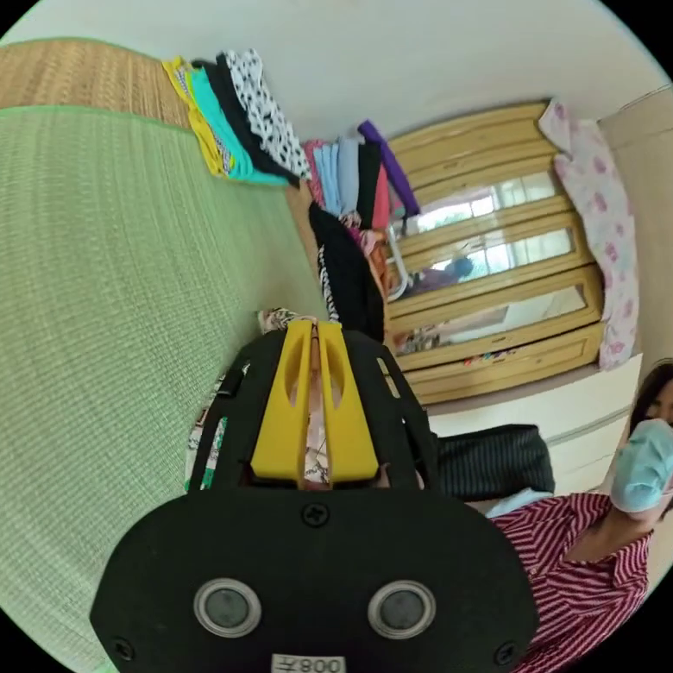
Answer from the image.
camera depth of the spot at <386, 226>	1.16m
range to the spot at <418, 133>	1.14m
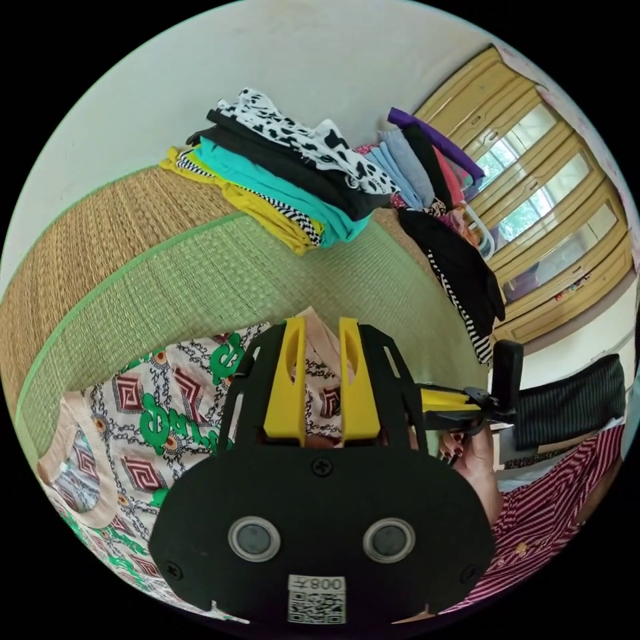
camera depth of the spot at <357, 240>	0.40m
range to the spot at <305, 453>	0.05m
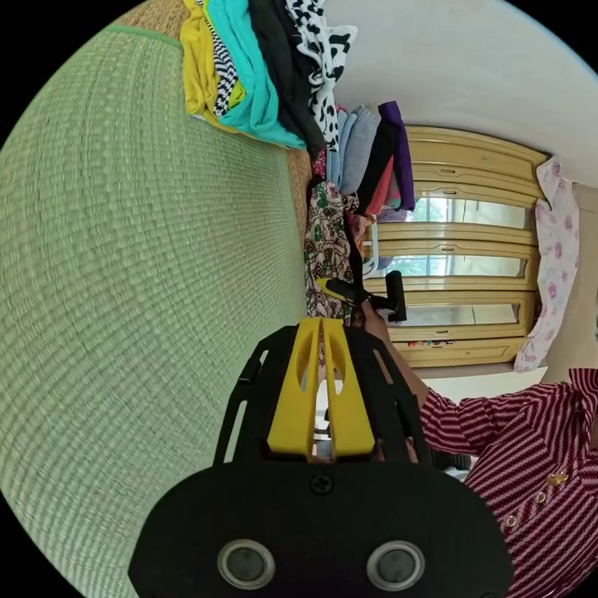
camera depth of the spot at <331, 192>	0.60m
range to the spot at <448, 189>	0.99m
